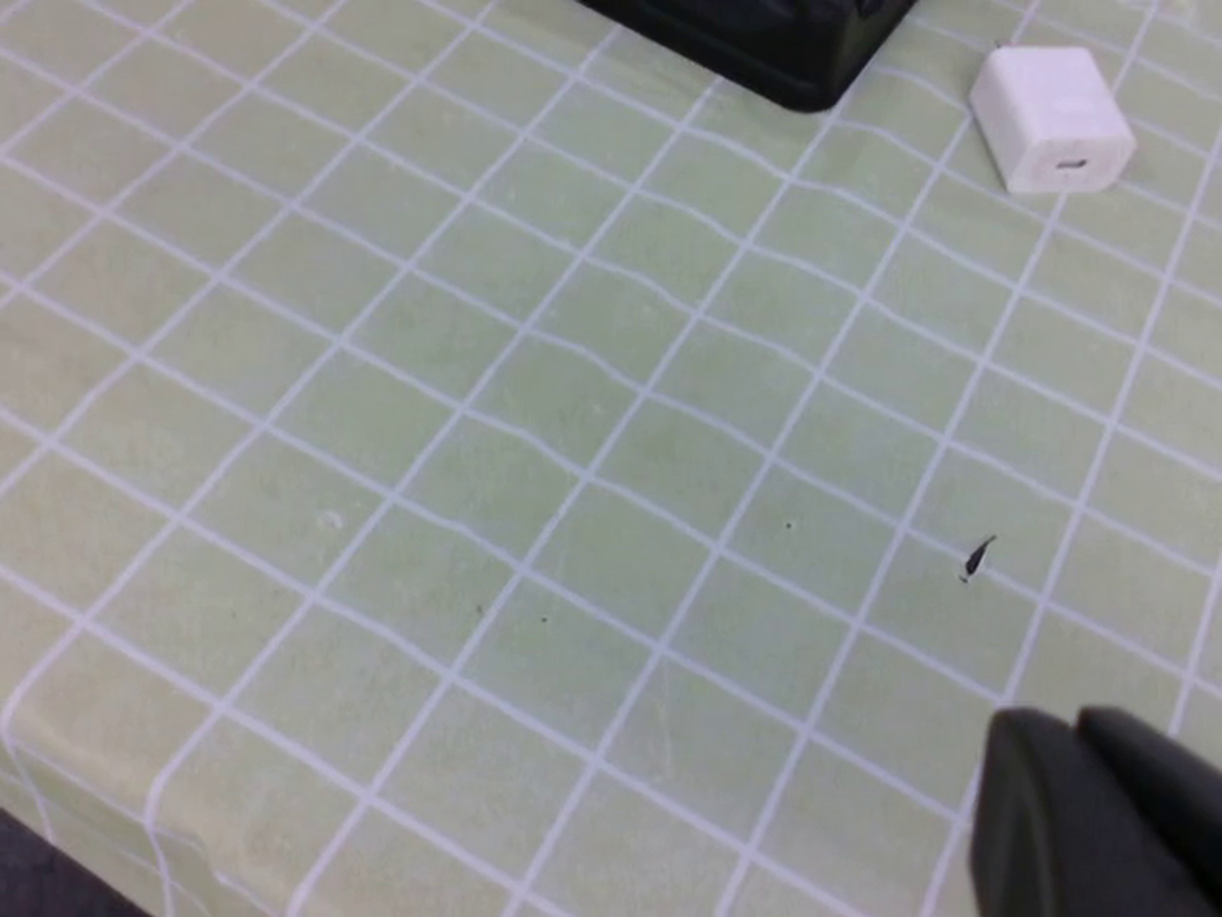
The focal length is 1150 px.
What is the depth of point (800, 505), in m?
0.383
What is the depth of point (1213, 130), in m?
0.516
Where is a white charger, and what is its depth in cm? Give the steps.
Location: (1051, 115)
Endpoints: (1017, 45), (1084, 192)
Apparent span = sqrt((1084 - 1017)^2 + (192 - 45)^2) = 162 px
True span ≈ 6.6 cm
Depth = focal length * true span / apparent span = 1150 * 6.6 / 162 = 46.9 cm
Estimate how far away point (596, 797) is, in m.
0.325
